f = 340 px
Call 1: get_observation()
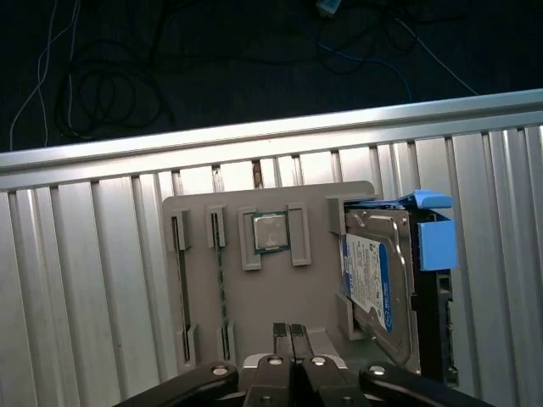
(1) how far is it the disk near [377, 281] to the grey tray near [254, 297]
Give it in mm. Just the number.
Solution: 136
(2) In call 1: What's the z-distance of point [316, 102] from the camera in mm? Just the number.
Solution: 1211
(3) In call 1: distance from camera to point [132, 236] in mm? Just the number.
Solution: 330
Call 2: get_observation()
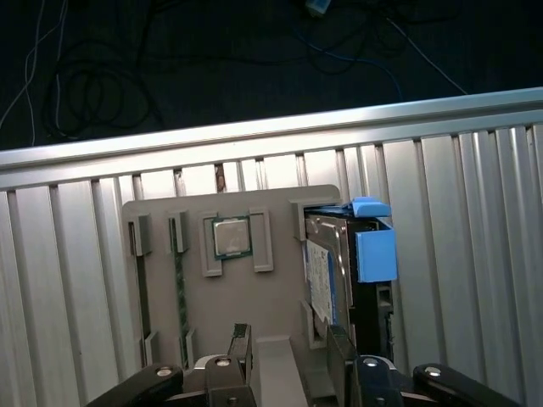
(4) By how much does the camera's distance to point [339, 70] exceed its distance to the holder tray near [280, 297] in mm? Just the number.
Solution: 886
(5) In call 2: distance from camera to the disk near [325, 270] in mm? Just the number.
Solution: 228
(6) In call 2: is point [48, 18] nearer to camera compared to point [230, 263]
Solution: no
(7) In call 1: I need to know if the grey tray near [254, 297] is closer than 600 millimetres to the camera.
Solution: yes
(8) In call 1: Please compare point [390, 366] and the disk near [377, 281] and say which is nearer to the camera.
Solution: point [390, 366]
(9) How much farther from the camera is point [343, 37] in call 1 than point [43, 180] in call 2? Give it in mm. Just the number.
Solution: 891
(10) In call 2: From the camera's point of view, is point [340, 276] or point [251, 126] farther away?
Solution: point [251, 126]
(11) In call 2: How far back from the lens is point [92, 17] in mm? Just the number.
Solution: 1156
